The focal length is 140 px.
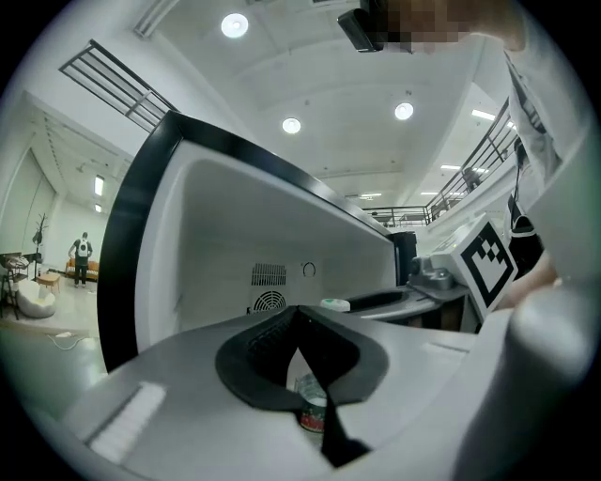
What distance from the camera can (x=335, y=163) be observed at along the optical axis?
5869mm

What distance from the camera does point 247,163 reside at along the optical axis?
0.093m

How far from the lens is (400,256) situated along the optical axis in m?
0.288

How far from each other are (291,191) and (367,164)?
7146 mm

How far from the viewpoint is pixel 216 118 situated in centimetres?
267.6

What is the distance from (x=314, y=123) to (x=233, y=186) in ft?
18.515

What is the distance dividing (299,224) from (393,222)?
667.8 centimetres

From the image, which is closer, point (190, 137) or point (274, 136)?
point (190, 137)

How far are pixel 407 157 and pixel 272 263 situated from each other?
733.8 cm

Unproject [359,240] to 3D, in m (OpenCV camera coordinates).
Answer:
(0.119, 0.009, 0.254)

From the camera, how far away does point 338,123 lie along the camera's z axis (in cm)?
403.2

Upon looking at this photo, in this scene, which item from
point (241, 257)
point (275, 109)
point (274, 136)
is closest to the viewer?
point (241, 257)

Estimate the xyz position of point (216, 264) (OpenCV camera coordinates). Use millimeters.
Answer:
(-153, 55, 248)

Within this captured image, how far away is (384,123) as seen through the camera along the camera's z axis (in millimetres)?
3644

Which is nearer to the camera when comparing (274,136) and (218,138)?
(218,138)

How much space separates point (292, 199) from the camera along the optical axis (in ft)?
0.412

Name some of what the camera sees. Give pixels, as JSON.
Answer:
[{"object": "red label", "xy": [315, 413]}, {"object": "person", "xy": [83, 258]}]

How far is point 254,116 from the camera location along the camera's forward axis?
12.266 ft
